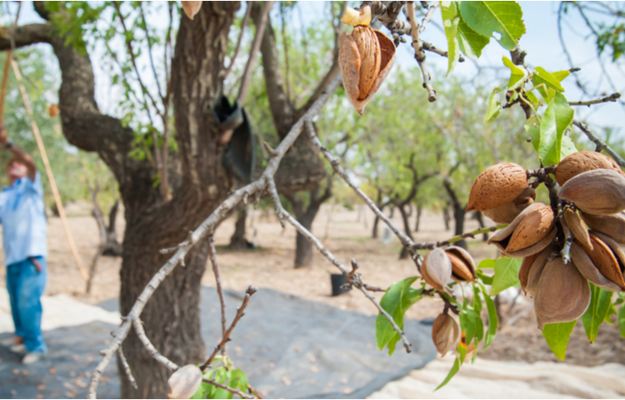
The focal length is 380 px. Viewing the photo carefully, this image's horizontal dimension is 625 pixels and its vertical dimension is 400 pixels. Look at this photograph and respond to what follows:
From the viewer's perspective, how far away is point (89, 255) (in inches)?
444

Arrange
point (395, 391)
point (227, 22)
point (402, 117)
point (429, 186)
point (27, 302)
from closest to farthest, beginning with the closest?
point (227, 22) < point (395, 391) < point (27, 302) < point (402, 117) < point (429, 186)

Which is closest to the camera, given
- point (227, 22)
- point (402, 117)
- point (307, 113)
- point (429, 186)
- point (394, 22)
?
point (394, 22)

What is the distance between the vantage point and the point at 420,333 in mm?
5383

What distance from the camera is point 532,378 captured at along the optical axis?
3.71 m

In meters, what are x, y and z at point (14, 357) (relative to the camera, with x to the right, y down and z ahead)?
(-3.47, 1.84, 4.47)

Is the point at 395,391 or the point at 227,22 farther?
the point at 395,391

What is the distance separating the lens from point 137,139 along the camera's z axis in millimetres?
2904

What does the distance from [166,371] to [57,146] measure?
12486 mm

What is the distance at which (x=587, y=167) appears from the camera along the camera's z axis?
0.54 meters

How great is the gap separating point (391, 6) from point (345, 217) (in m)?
41.3

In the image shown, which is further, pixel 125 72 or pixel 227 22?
pixel 125 72

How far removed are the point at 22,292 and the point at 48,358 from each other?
846mm

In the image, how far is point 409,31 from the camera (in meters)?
0.61

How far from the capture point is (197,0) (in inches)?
29.0

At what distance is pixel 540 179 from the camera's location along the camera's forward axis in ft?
1.93

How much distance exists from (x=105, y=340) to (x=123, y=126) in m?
3.36

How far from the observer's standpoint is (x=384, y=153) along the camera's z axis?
1169cm

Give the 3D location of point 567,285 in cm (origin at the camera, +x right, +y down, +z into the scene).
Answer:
(36, 12, 54)

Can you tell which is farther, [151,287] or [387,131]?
[387,131]

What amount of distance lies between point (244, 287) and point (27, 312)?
4.43m

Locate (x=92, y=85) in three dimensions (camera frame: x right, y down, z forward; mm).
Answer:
(-2009, -1048, 3516)

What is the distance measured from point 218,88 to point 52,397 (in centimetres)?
352
